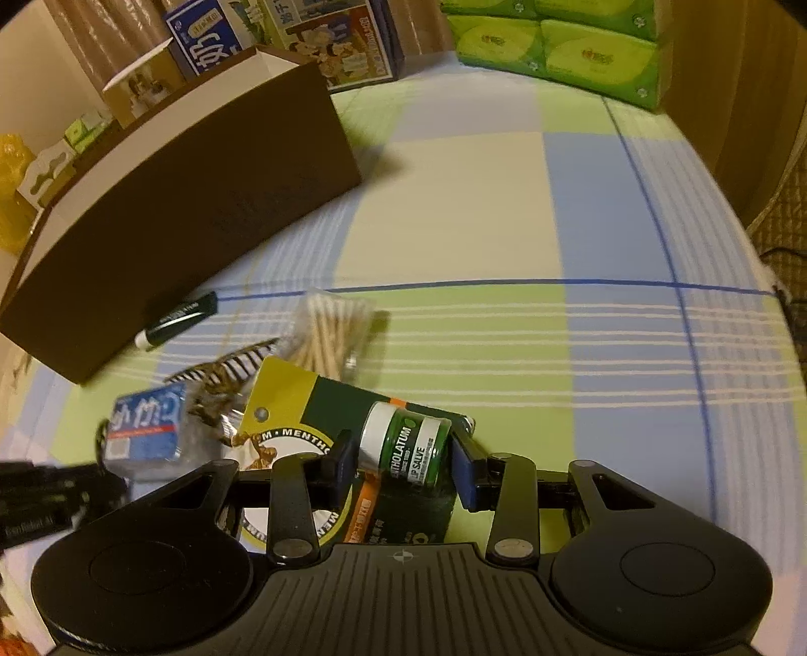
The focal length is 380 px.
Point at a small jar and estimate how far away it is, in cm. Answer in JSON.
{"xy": [402, 442], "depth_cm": 13.0}
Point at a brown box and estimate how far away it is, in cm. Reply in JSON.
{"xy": [217, 169], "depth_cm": 21.9}
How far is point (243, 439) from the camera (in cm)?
15.0
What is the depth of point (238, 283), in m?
0.272
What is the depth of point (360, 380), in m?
0.205
